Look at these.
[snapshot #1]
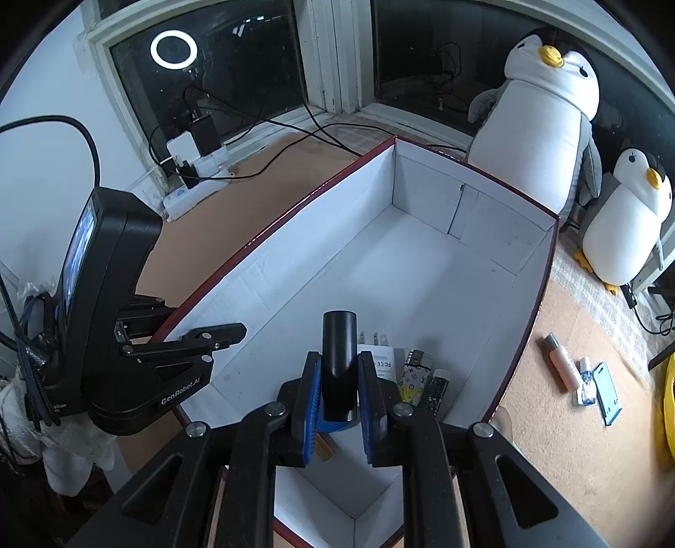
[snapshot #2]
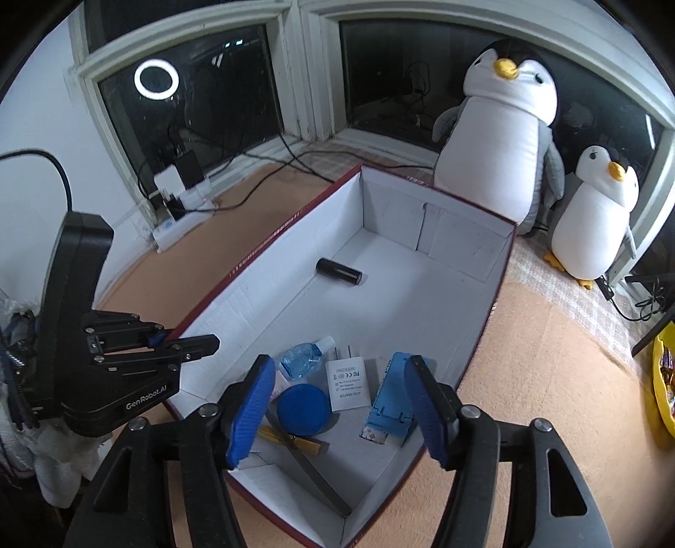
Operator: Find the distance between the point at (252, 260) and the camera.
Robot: ~21.1cm
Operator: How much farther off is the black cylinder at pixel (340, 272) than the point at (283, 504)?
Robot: ~17.9cm
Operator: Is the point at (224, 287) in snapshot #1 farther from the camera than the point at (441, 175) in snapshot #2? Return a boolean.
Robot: false
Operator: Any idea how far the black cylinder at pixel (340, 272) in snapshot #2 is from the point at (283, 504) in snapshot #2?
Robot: ~24.2cm
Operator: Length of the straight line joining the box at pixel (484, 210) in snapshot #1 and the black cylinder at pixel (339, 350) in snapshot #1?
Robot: ~22.1cm
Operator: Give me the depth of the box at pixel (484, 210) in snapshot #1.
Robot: ~23.2cm
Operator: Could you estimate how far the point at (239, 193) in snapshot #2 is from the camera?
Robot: ~45.2cm
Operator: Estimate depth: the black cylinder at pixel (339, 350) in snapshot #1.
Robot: ~11.7cm
